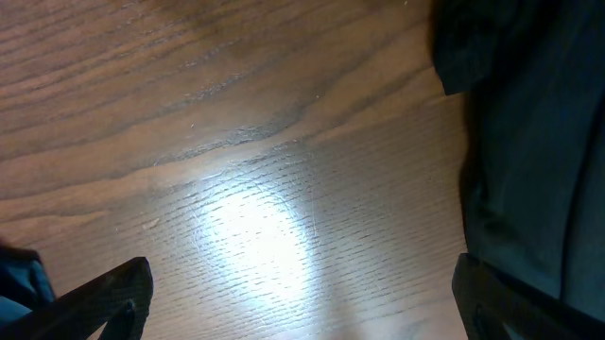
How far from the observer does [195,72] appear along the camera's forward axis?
6.81 inches

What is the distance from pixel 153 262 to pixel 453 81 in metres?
0.23

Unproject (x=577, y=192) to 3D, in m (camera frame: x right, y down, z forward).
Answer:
(0.188, 0.016, 0.206)

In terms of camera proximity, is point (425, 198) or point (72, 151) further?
point (425, 198)

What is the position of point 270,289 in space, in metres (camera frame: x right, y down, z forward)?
(-0.022, 0.092, 0.232)

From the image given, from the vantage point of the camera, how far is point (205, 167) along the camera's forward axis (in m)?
0.19

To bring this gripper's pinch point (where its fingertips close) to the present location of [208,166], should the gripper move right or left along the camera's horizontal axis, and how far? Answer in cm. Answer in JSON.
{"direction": "left", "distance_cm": 5.8}

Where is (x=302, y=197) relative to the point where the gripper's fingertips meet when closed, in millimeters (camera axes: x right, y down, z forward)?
(2, -15, 112)

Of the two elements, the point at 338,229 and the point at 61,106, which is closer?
the point at 61,106

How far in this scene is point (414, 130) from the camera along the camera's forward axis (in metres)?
0.20

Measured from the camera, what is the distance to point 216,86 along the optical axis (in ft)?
0.58

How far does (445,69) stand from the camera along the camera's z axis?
0.17m

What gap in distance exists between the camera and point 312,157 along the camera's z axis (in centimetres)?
19.7

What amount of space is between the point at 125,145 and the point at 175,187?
39 millimetres

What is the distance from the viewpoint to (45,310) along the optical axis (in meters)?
0.06

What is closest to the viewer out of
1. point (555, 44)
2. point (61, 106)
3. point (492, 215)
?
point (555, 44)

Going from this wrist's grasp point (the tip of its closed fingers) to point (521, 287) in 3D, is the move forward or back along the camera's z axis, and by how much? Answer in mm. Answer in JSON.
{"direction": "back", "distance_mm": 24}

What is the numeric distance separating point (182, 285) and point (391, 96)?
0.645 feet

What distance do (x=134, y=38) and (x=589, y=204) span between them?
0.30 metres

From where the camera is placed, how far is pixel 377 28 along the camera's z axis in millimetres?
172

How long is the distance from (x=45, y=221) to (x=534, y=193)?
326mm

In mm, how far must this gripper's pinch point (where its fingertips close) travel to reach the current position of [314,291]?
154

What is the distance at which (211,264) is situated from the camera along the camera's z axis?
0.22 metres

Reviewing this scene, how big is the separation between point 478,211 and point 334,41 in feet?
0.48

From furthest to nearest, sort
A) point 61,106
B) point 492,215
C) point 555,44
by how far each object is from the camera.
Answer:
point 492,215
point 61,106
point 555,44

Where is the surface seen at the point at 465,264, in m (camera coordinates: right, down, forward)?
(0.048, 0.028, 0.088)

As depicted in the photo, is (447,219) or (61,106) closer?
(61,106)
